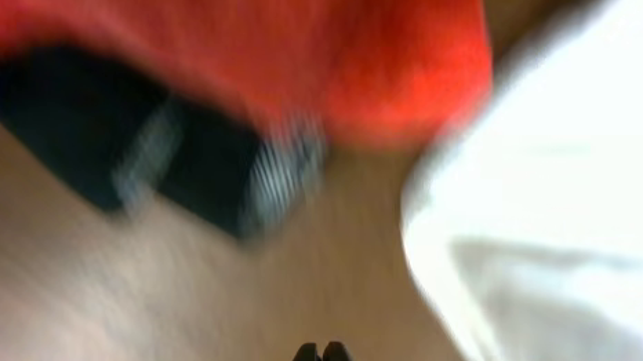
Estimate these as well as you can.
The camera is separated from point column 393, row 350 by 18 cm.
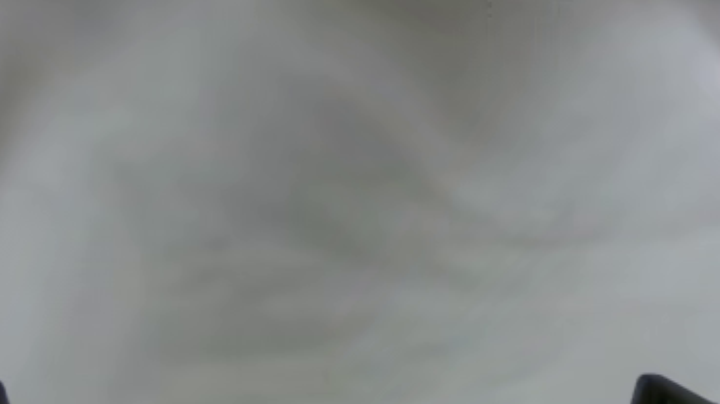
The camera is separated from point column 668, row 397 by 9 cm.
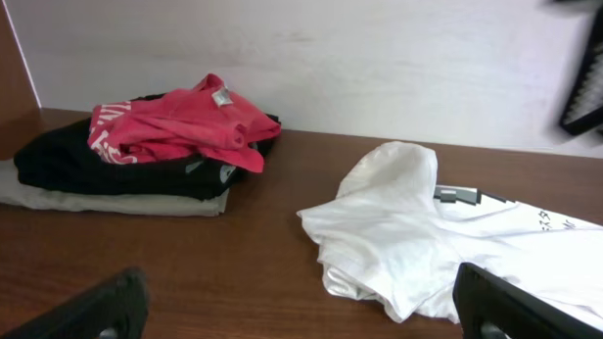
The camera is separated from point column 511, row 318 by 7 cm.
